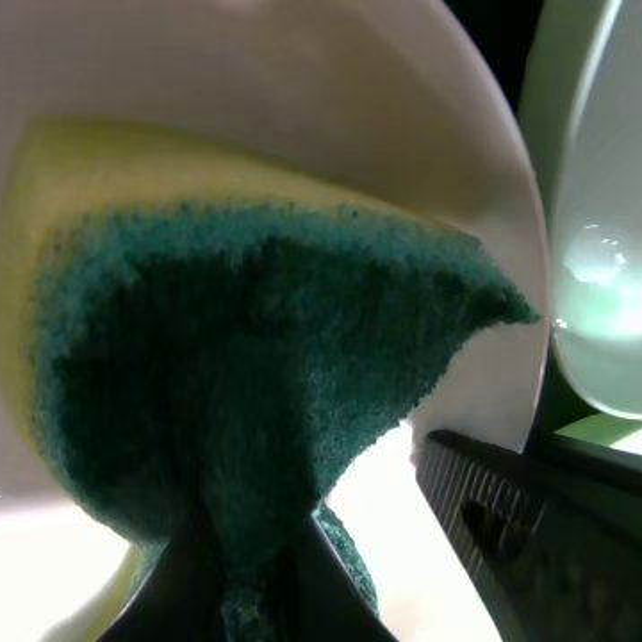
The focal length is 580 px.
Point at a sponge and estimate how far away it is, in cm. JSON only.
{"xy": [238, 311], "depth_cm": 7.8}
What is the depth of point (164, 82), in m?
0.077
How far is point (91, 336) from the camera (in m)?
0.076
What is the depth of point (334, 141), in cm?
8.8
